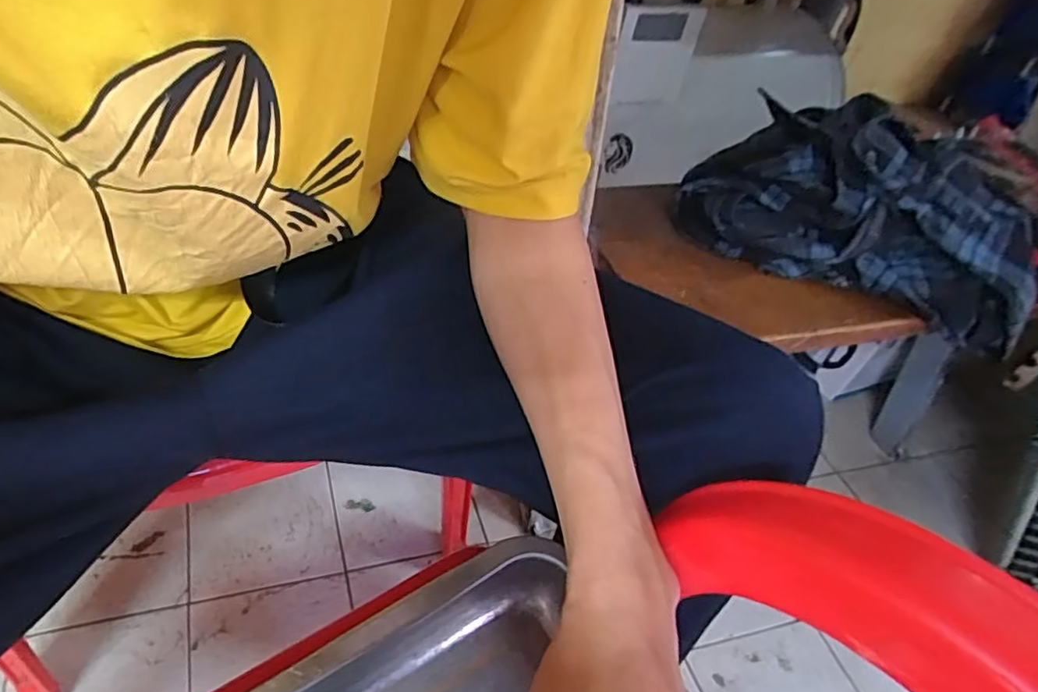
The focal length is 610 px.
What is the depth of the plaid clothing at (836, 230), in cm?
56.8
